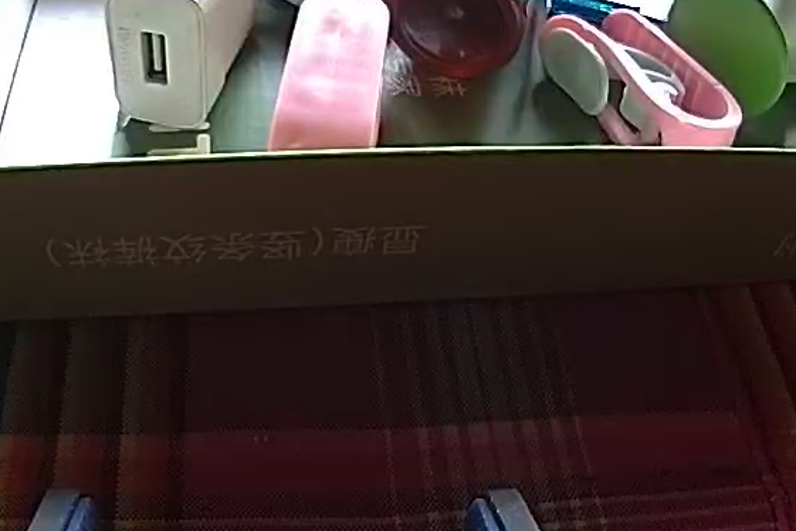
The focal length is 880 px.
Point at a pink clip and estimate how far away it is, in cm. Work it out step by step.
Position in the image: (327, 70)
Edge pixels: (285, 66), (384, 76)
Apparent size = √((384 - 285)² + (76 - 66)²) = 100 px
Actual size ≈ 1.8 cm
Depth = focal length · actual size / apparent size = 880 · 1.8 / 100 = 15.8 cm
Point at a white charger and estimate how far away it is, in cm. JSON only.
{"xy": [175, 13], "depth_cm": 16.0}
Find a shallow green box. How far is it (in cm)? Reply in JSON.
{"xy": [423, 233], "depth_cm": 13.4}
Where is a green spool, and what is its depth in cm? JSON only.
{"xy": [764, 27], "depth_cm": 16.1}
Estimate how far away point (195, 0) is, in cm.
15.7
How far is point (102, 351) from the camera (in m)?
0.146
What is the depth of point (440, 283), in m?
0.144
